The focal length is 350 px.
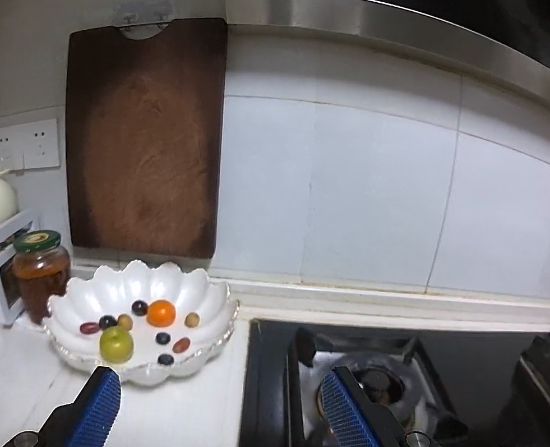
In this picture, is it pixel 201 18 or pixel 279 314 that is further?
pixel 279 314

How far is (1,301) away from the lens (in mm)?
405

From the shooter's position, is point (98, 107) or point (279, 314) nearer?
point (98, 107)

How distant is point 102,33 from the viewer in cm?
44.5

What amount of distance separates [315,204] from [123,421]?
0.43 meters

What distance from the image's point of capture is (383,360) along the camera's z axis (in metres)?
0.41

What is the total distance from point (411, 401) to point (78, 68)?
672 millimetres

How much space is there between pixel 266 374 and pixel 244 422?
0.09 metres

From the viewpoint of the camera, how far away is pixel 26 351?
0.39 metres

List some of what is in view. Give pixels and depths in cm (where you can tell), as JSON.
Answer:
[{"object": "gas stove", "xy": [374, 395]}, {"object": "white scalloped bowl", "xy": [194, 283], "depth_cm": 56.0}, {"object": "green apple", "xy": [116, 343], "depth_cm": 38.6}]

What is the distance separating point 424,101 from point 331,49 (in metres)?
0.17

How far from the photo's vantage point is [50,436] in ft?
0.20

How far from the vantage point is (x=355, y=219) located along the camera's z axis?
1.890 feet

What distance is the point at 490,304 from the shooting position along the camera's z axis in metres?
0.61

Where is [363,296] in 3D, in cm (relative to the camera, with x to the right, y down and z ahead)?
(16.2, 12.7, 60.3)

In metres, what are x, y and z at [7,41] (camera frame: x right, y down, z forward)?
(-0.481, -0.382, 0.446)

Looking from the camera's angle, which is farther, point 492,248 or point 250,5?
point 492,248

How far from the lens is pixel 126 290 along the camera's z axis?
539 mm
